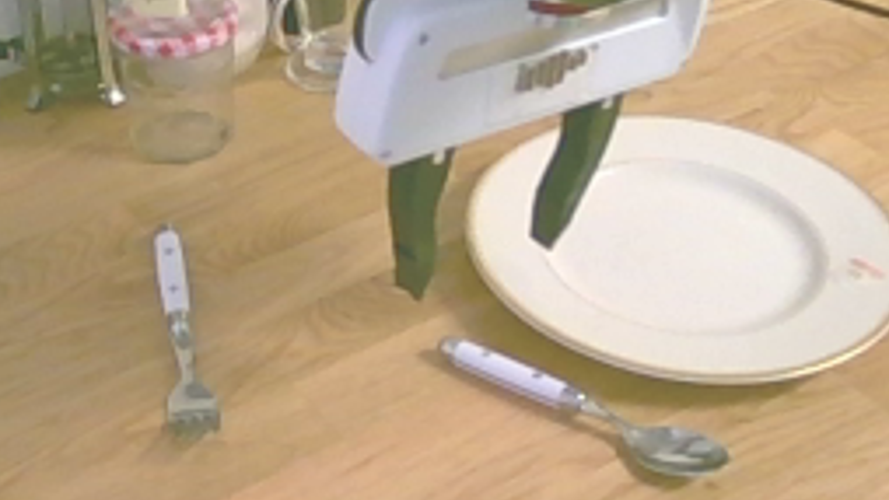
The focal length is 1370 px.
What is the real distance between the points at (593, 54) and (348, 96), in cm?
12.6
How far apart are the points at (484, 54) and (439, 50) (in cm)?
3.0
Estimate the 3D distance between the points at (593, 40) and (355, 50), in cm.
12.2
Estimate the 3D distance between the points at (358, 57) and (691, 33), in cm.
18.7
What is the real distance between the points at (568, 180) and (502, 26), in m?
0.135
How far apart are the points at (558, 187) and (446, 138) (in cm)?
11.8
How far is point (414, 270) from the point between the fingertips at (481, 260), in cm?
5.1
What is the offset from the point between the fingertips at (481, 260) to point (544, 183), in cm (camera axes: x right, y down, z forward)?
3.4, -4.0, 0.4
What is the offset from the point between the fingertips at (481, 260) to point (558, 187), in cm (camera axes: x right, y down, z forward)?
3.9, -3.8, -0.5
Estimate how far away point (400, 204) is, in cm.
66.5
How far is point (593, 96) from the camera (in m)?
0.658
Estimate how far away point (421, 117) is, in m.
0.598
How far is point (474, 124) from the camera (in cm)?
62.0
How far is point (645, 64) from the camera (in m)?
0.666
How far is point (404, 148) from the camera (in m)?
0.604
